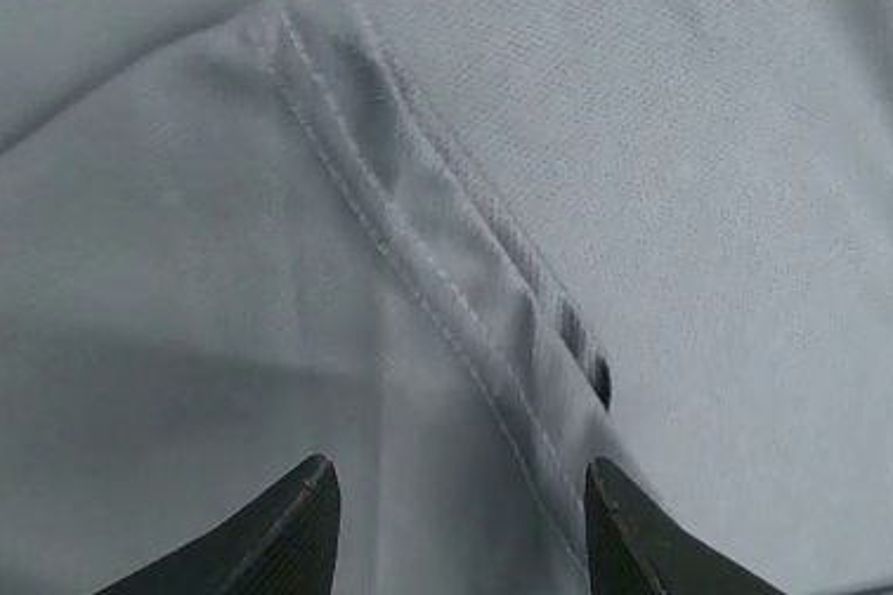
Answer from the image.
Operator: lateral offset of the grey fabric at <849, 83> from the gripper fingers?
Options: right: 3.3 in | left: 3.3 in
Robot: right: 3.3 in
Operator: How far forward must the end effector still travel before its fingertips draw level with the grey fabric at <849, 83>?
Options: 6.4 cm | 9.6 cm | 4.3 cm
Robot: 9.6 cm
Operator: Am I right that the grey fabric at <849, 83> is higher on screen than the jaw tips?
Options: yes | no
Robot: yes
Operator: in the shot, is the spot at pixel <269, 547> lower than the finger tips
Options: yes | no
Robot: yes
